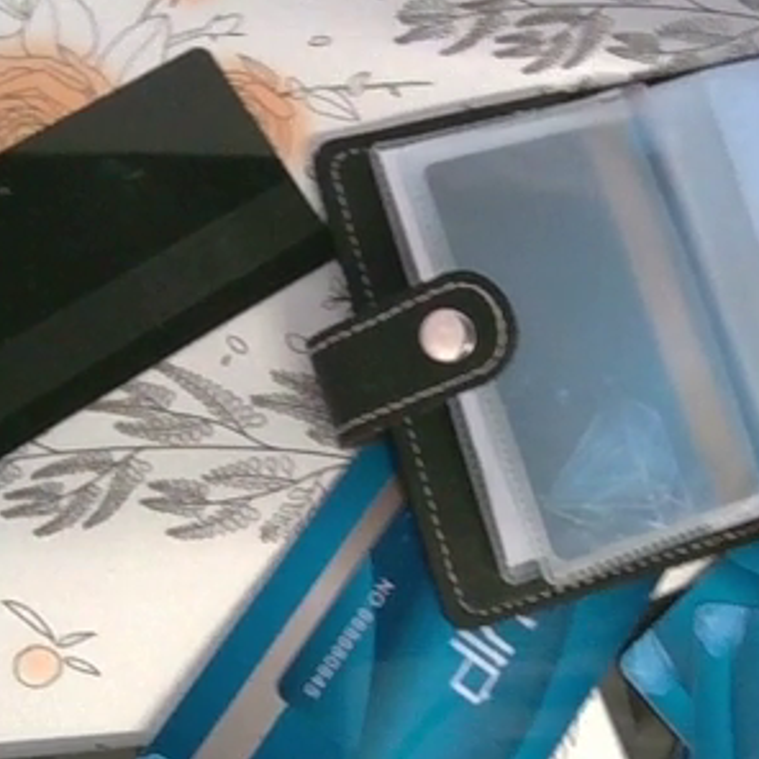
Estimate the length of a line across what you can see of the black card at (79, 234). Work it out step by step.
True size: about 5.2 cm
Edges: (24, 142), (155, 359)
Size in pixels = sqrt((155 - 24)^2 + (359 - 142)^2) = 253 px
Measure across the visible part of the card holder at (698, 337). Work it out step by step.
True size: about 10.0 cm
Edges: (605, 87), (744, 538)
Size in pixels = sqrt((744 - 605)^2 + (538 - 87)^2) = 472 px
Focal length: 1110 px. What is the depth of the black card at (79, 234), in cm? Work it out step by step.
Depth = focal length * true size / size in pixels = 1110 * 5.2 / 253 = 22.8 cm
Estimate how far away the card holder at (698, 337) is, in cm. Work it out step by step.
Depth = focal length * true size / size in pixels = 1110 * 10.0 / 472 = 23.5 cm
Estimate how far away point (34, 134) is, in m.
0.225
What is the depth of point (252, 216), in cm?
23.0
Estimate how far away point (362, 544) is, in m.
0.223
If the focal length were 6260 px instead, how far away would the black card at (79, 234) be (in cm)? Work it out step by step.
Depth = focal length * true size / size in pixels = 6260 * 5.2 / 253 = 128.7 cm
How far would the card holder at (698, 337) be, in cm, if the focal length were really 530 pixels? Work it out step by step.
Depth = focal length * true size / size in pixels = 530 * 10.0 / 472 = 11.2 cm
